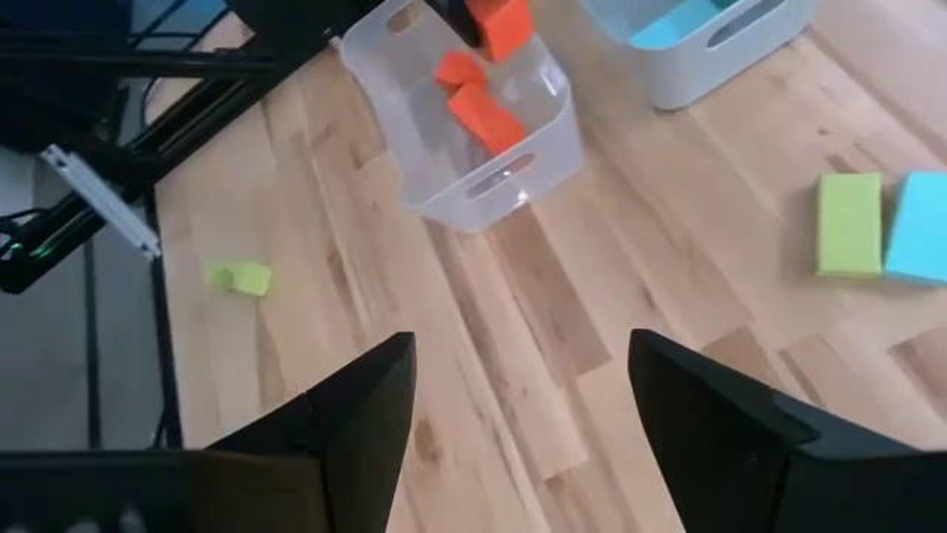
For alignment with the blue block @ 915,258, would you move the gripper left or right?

right

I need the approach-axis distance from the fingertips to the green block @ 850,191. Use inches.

7.2

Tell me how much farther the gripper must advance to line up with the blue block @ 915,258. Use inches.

5.9

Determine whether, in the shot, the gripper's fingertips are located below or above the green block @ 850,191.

below

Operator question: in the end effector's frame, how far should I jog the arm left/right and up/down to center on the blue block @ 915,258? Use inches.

right by 8.8, down by 1.2

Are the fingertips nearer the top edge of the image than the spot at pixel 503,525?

yes

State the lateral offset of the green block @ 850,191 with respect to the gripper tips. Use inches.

right by 8.1

